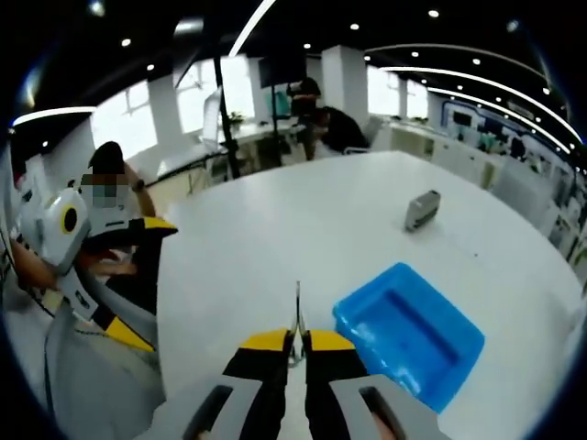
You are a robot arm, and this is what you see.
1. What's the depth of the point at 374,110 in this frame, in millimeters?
3851 millimeters
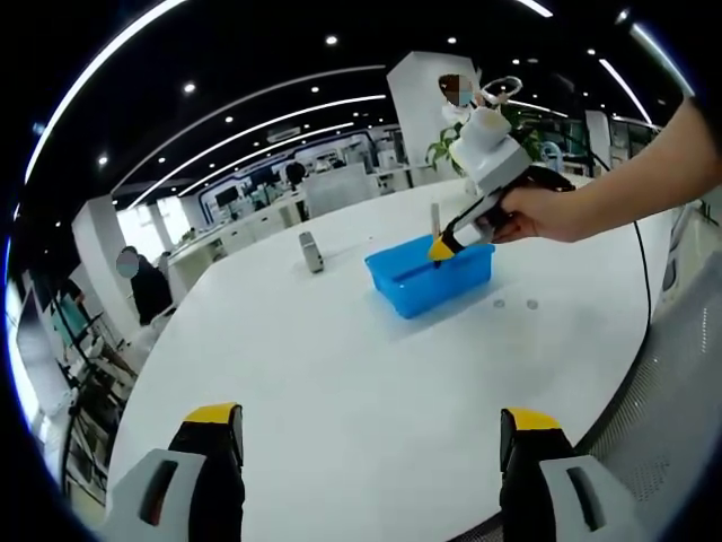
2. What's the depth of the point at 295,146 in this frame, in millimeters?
4364 millimeters
